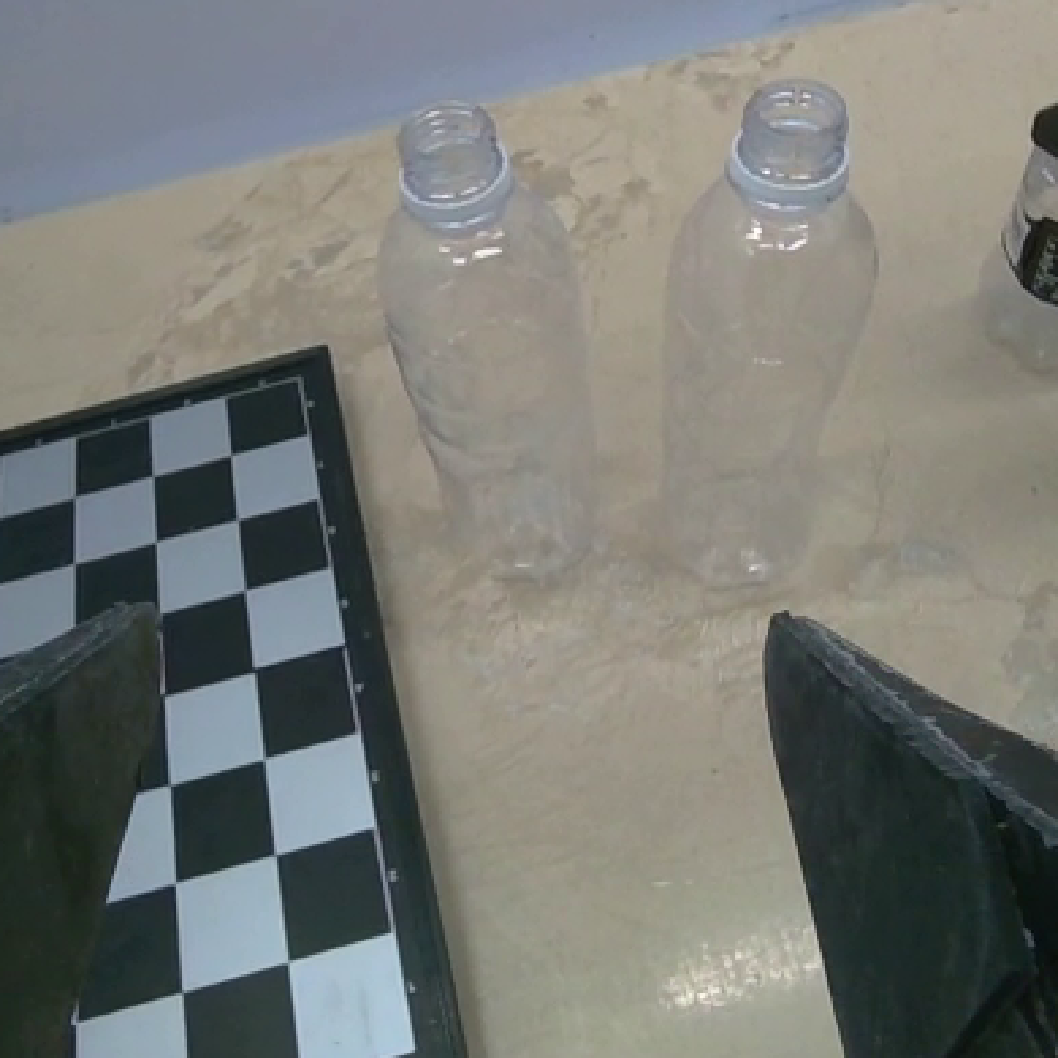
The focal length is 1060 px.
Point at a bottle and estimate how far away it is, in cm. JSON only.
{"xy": [769, 288], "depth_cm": 29.4}
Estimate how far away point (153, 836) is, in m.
0.373
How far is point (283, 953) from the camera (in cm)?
34.5
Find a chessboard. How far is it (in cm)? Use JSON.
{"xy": [269, 964], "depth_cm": 34.3}
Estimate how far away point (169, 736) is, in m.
0.393
